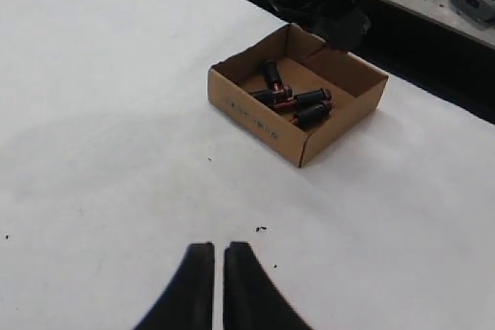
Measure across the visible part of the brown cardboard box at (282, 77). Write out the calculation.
True size: about 16.0 cm
Edge pixels: (244, 50), (351, 127)
Apparent size = sqrt((351 - 244)^2 + (127 - 50)^2) = 132 px
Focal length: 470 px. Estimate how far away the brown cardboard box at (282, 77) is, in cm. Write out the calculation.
Distance = focal length * true size / apparent size = 470 * 16.0 / 132 = 57.0 cm
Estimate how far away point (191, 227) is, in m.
0.460
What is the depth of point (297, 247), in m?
0.448
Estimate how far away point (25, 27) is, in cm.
67.0
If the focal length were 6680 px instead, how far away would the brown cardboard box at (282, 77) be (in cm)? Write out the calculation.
Distance = focal length * true size / apparent size = 6680 * 16.0 / 132 = 809.7 cm
